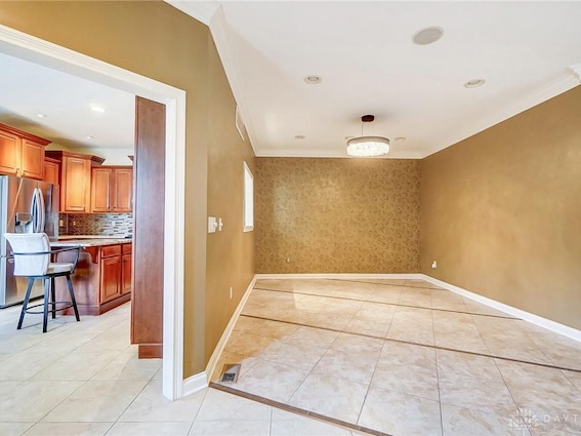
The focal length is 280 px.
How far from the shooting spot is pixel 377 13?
6.52 ft

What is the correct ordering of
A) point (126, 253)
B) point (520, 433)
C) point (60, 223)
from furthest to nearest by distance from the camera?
point (60, 223), point (126, 253), point (520, 433)

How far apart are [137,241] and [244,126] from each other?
2.35 meters

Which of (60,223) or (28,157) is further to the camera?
(60,223)

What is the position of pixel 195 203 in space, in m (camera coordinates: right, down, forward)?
(-0.66, -0.10, 1.91)

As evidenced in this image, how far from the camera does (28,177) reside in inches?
168

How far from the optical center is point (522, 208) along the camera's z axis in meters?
3.40

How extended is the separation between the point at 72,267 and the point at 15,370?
1.26 m

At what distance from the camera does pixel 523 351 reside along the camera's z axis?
2.54 meters

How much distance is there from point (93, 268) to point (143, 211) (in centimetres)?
179

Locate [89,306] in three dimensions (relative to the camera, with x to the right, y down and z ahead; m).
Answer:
(-2.54, 1.11, 3.51)

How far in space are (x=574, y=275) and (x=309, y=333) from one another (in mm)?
2815

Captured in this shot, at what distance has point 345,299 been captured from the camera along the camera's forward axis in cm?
441

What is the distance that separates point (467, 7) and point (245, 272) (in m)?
3.87

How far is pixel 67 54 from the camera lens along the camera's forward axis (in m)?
1.38

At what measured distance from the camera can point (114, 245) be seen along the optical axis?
3.68 meters

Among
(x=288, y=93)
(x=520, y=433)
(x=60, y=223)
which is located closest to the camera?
(x=520, y=433)

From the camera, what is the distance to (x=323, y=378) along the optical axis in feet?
6.94

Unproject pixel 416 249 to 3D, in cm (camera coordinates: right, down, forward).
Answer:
(271, 68, 588)

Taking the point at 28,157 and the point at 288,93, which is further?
the point at 28,157

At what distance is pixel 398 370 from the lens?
222 centimetres

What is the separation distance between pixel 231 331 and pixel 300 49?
9.37 ft

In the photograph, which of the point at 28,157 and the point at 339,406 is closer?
the point at 339,406
